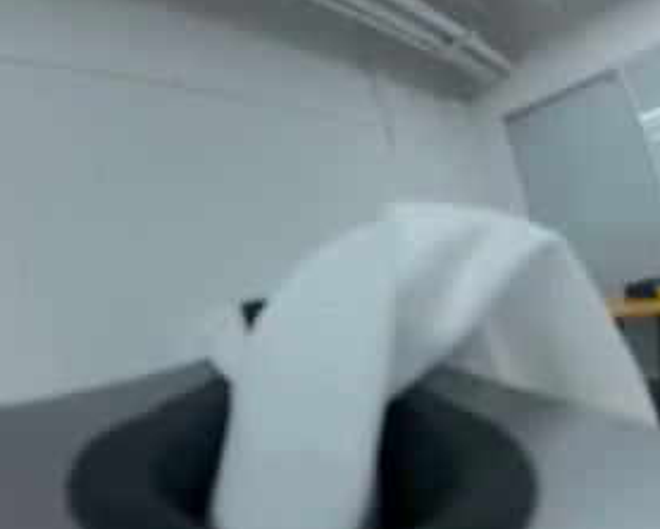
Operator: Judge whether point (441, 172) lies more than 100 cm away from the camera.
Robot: Yes
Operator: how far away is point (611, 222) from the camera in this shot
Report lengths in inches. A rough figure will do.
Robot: About 94 in
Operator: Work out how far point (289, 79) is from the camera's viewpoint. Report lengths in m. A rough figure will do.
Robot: About 1.83 m
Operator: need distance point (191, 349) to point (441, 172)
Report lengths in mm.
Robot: About 2141 mm
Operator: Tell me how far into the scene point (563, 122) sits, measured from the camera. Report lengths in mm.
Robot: About 2511 mm
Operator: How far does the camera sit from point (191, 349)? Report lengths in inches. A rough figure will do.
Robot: About 55 in
